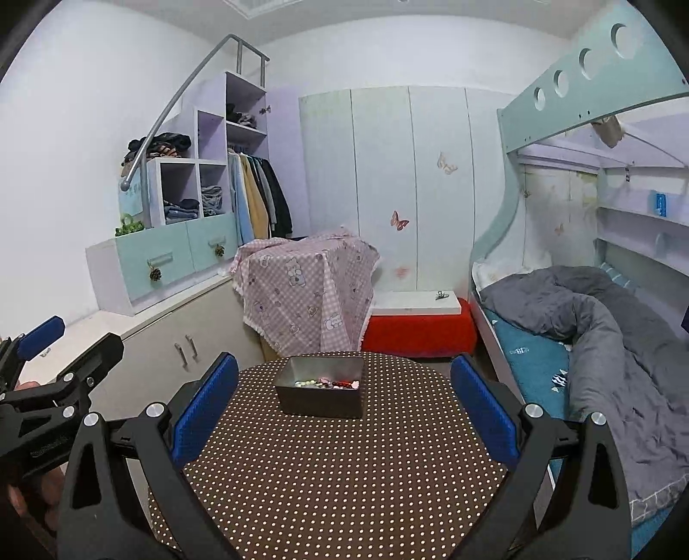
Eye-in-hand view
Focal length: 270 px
Q: Report the depth value at the round brown polka-dot table near (336, 474).
A) 46.5 centimeters
B) 29.5 centimeters
A: B
Q: How far off is the spot at (211, 175) from the red bench near (420, 331)?
A) 249.1 centimeters
B) 91.5 centimeters
C) 411.1 centimeters
D) 151.0 centimeters
A: D
Q: In this image, which is closer: the spot at (245, 187) or the spot at (297, 177)?
A) the spot at (297, 177)
B) the spot at (245, 187)
A: B
Q: Which is nearer to us in this shot, the dark metal tray near (321, 402) or the red bench near (420, 331)?
A) the red bench
B) the dark metal tray
A: B
Q: Between the round brown polka-dot table near (336, 474) and the dark metal tray near (321, 402), how far is it?
A) 12.7 centimeters
B) 6.0 centimeters
C) 2.9 centimeters
D) 1.4 centimeters
A: A
